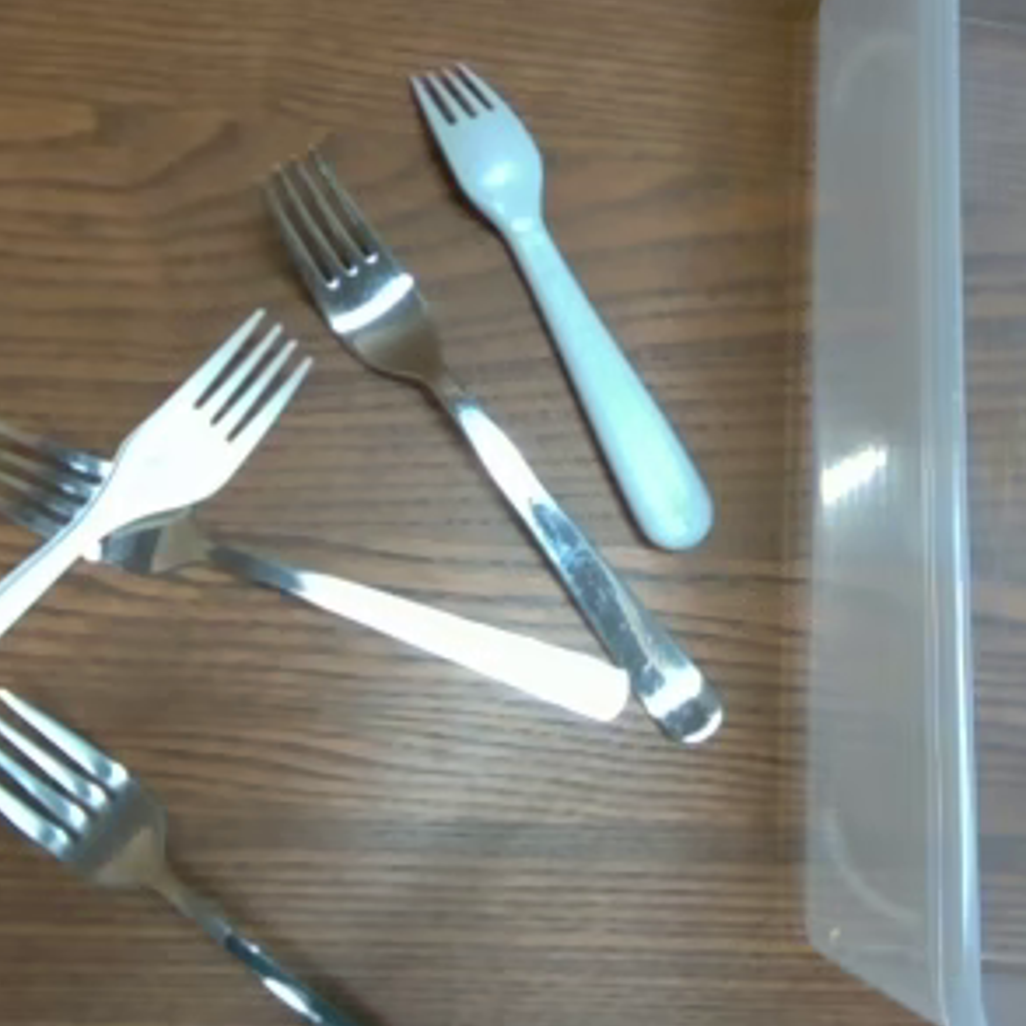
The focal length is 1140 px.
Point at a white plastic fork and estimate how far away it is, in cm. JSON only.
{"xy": [477, 131], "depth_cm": 32.8}
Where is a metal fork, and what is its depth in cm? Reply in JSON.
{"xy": [358, 285], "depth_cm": 31.5}
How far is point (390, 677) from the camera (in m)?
0.299
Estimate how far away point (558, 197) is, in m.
0.339
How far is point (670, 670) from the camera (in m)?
0.308
